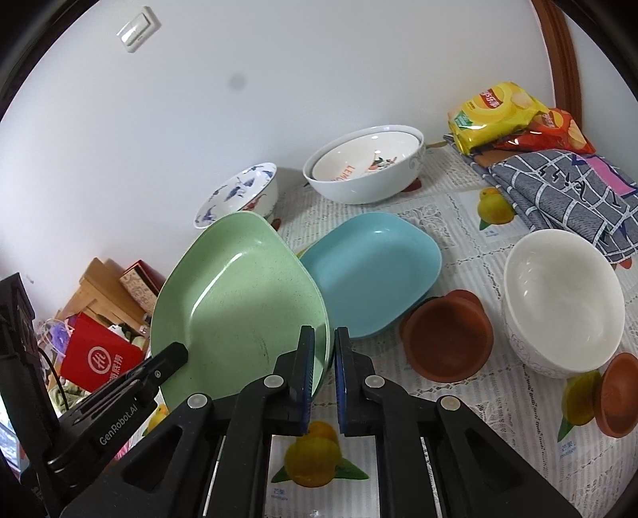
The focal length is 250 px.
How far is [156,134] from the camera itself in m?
0.38

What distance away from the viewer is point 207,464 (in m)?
0.05

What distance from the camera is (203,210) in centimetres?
42.7

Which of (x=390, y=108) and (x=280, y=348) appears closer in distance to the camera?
(x=280, y=348)

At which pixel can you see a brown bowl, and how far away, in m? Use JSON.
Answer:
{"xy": [446, 338], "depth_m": 0.175}

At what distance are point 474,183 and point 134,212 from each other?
773 mm

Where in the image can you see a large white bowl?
(562,298)

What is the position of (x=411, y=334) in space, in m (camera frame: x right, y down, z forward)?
(0.068, 0.049, 0.179)

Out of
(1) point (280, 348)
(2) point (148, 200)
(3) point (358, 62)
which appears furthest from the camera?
(2) point (148, 200)

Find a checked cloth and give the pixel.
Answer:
(557,187)

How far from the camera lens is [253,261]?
0.529ft

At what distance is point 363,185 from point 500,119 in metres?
0.26

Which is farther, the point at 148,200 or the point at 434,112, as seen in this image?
the point at 148,200

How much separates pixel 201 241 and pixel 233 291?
0.05 metres

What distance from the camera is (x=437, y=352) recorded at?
17.4cm

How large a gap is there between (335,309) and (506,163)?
280 millimetres

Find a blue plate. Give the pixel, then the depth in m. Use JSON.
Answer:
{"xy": [379, 271], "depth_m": 0.260}

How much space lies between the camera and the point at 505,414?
125mm

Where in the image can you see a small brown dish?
(617, 402)

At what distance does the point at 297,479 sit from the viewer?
154 mm

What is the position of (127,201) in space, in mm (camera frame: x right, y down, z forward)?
(-534, -189, 489)

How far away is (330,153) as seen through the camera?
1.316ft
